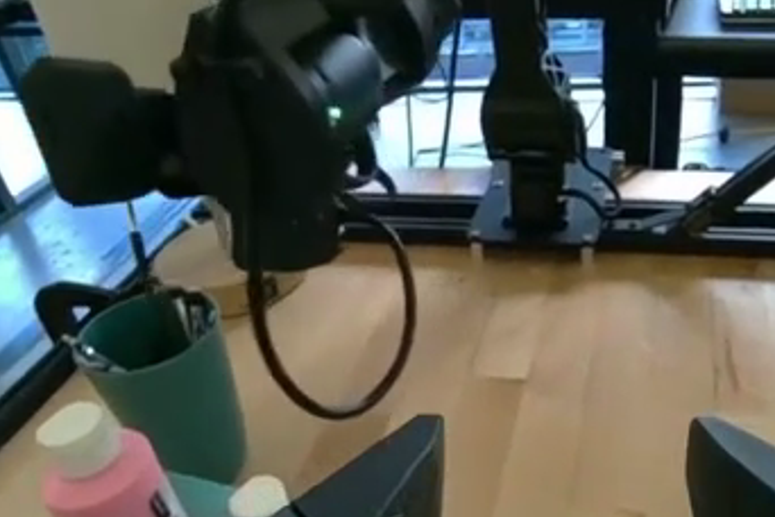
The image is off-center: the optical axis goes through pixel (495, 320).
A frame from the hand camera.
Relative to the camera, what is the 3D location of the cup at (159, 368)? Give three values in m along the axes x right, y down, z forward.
-0.193, 0.027, 0.419

